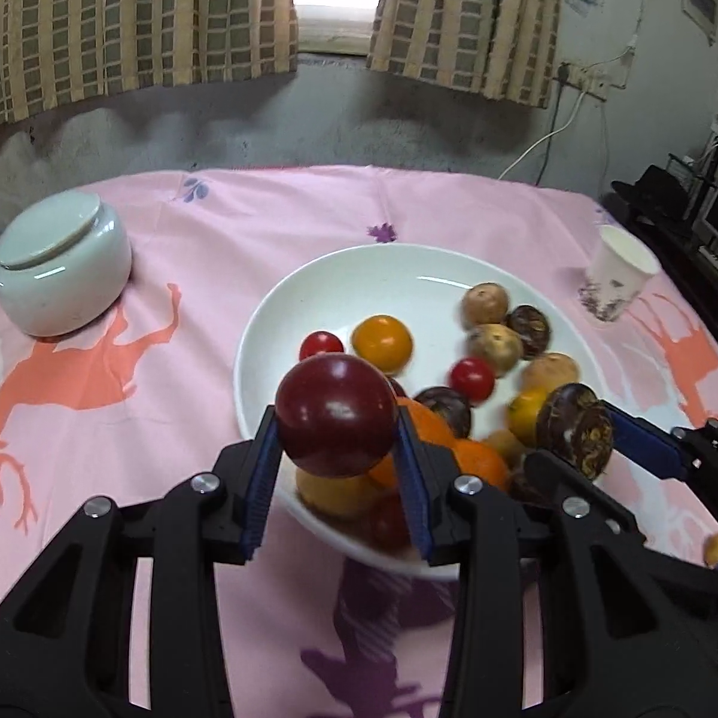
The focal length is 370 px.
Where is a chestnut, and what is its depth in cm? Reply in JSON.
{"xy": [574, 429], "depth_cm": 11.6}
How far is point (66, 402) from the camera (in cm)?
20.4
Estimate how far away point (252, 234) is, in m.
0.336
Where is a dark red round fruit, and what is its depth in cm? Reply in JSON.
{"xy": [328, 401], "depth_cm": 9.9}
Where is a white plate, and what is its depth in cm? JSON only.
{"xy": [365, 264], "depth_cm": 29.5}
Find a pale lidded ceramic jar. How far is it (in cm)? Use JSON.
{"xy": [59, 264], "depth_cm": 21.4}
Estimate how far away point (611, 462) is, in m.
0.200
